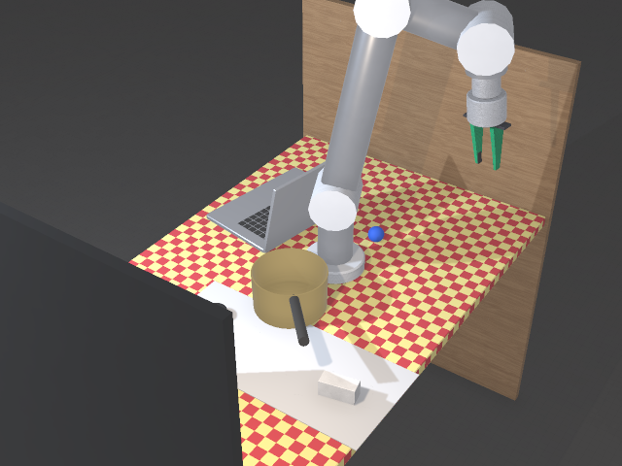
nearer the camera? the laptop located at (x=283, y=213) or the box located at (x=338, y=387)
1: the laptop
2: the box
2
the depth at the pot located at (x=290, y=281)?
1: 2.08 meters
2: 0.56 meters
3: 1.34 meters
4: 0.86 meters
1
In this photo, does the spot at pixel (x=375, y=200) lie less than 4 meters from the point the shot was taken from?
1: Yes
2: No
1
At what distance from the camera does the spot at pixel (x=130, y=66) appear?
1: 4.56 meters
2: 3.21 meters
1
please estimate depth for the spot at pixel (x=460, y=7)
1: 6.61 meters
2: 3.37 meters
3: 12.97 meters
4: 1.72 meters
4
How much distance lies between the spot at pixel (x=294, y=204) and the laptop located at (x=283, y=213), point to point?
0.04 meters
How far off is the spot at pixel (x=426, y=45) from whoever took this picture?
1: 0.35 meters
2: 0.65 meters
3: 2.26 meters
4: 1.21 meters
3
